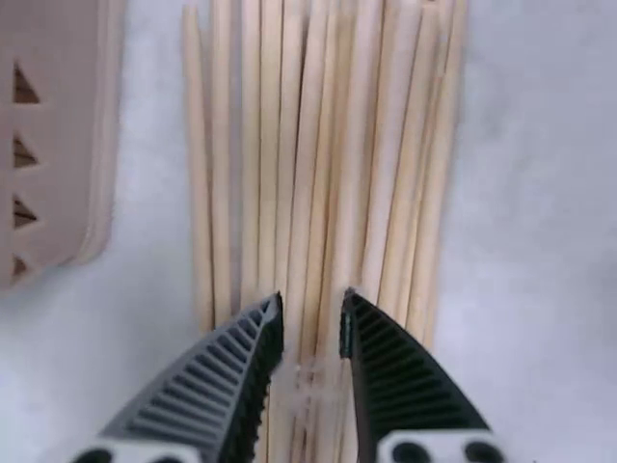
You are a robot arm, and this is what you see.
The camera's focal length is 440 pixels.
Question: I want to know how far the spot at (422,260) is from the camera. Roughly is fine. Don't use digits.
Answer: Six inches

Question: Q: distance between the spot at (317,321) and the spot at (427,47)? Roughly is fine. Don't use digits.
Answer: Four inches

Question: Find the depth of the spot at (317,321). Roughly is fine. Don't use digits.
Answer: Six inches

